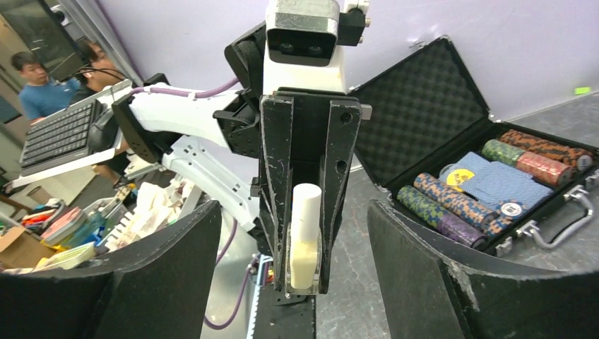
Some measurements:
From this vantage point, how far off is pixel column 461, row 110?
about 64.9 cm
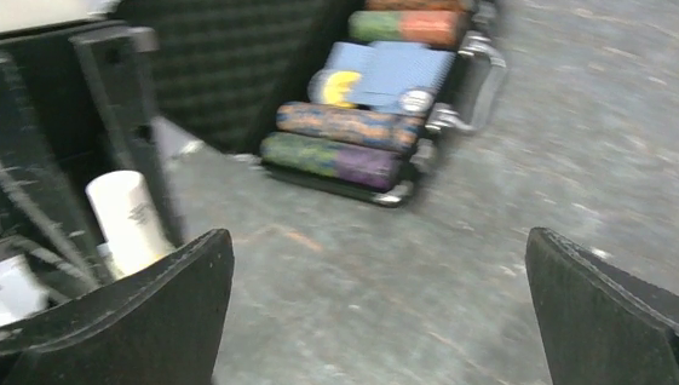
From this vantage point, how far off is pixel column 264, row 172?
about 62.6 cm
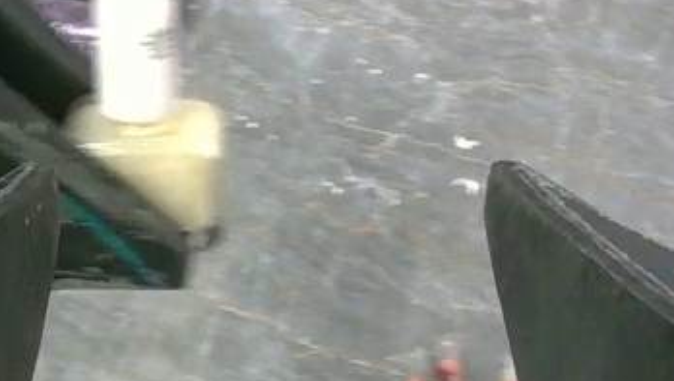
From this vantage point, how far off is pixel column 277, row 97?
about 47.6 cm
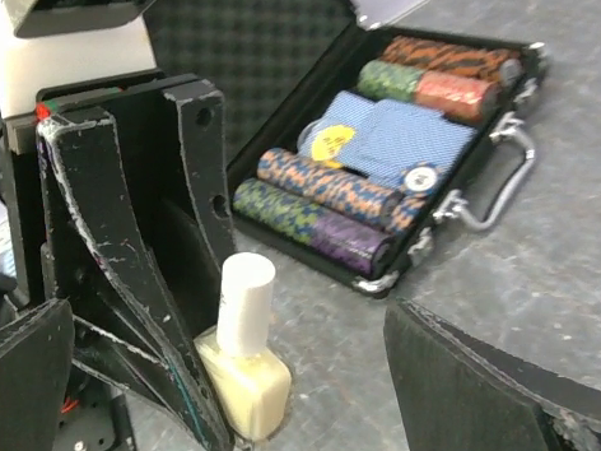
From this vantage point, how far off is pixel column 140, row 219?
about 20.3 cm
